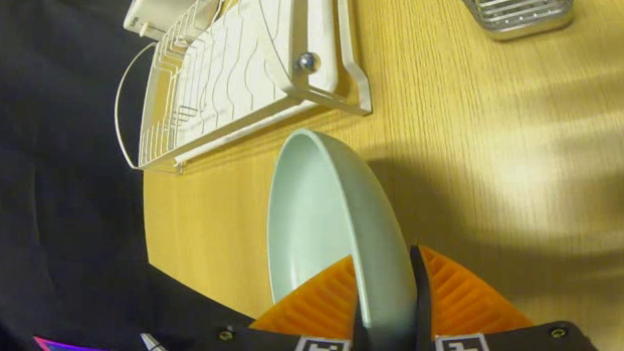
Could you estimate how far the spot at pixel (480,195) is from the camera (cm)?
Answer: ~19.0 centimeters
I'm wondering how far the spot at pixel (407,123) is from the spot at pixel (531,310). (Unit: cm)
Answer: ~17.7 centimeters
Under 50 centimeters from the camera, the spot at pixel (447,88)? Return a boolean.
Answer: true
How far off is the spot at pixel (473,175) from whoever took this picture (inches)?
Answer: ~7.7 inches
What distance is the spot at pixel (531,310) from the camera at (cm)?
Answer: ~15.7 centimeters
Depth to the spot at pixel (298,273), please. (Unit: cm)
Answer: ~26.6 centimeters
